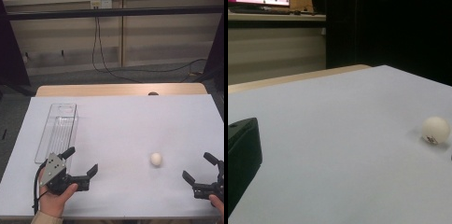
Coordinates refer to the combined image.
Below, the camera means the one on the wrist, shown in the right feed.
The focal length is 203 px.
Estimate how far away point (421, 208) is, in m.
0.204
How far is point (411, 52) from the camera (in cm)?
107.6
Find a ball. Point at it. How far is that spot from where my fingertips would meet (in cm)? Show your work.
Where the fingertips would meet: at (353, 125), depth ≈ 11.4 cm
Ball: at (435, 130), depth ≈ 28.2 cm
Ahead = object depth - fingertip depth = 28.2 - 11.4 = 16.8 cm
Right of the fingertips ≈ 12.9 cm
Down from the fingertips ≈ 1.8 cm
Distance = √(ahead² + right² + down²) = √(16.8² + 12.9² + 1.8²) = 21.3 cm
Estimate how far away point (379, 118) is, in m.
0.361
